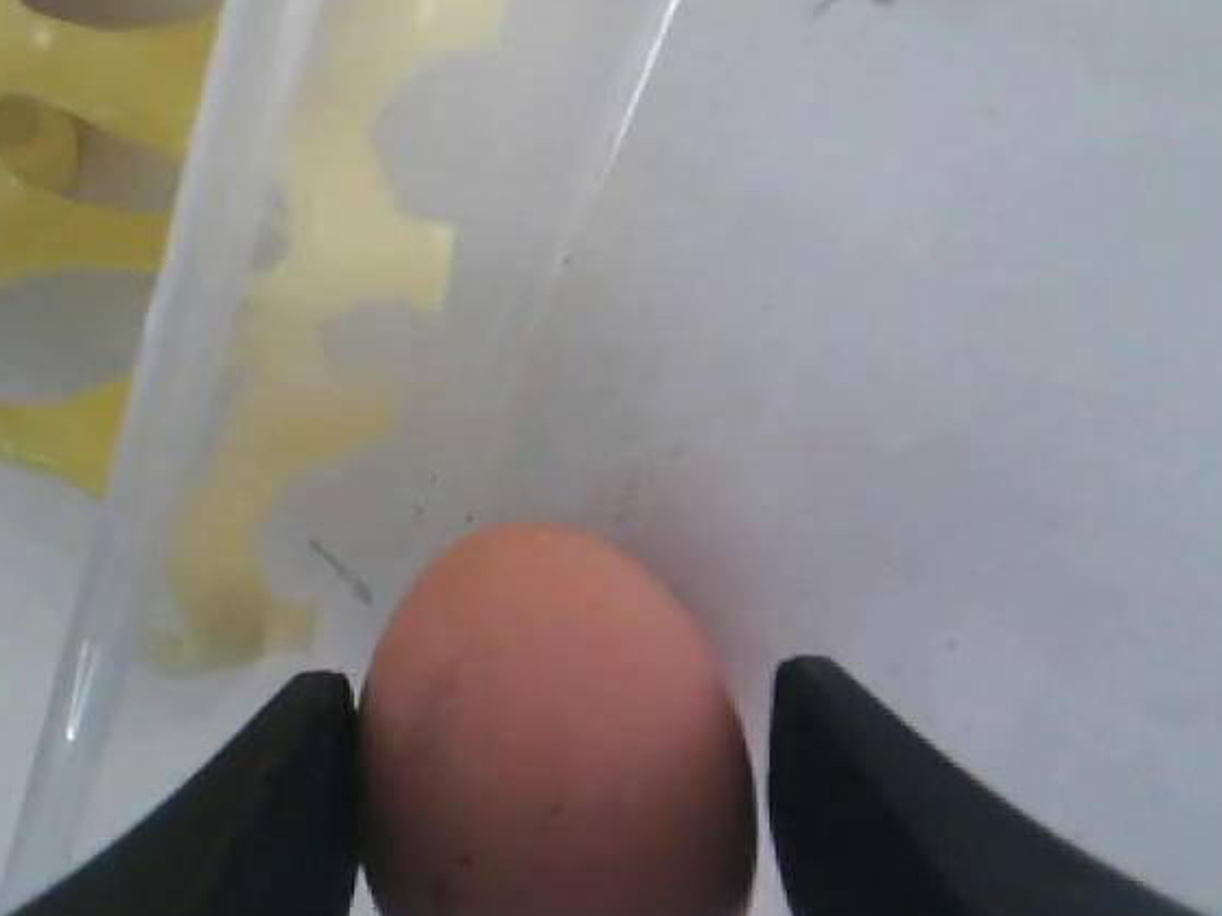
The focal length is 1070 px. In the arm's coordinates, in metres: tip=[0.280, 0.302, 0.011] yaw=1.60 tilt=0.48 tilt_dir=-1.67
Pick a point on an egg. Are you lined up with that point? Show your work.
Egg: at (556, 761)
Where the gripper would land: (561, 746)
Offset right in the picture ≈ 0.007 m
Offset up in the picture ≈ 0.011 m
Picture right, in the arm's axes = (cos(yaw), sin(yaw)) = (cos(1.60), sin(1.60)) = (-0.029, 1.000)
Picture up, in the arm's axes = (-sin(yaw), cos(yaw)) = (-1.000, -0.029)
Move = offset right * picture right + offset up * picture up = 0.007 * (-0.029, 1.000) + 0.011 * (-1.000, -0.029) = (-0.011, 0.007) m
New position = tip + move = (0.280, 0.302) + (-0.011, 0.007) = (0.269, 0.309) m
Distance to move = sqrt((-0.011)^2 + 0.007^2) = 0.013 m
Lined up (within 0.02 m)? 0.013 < 0.02, so yes
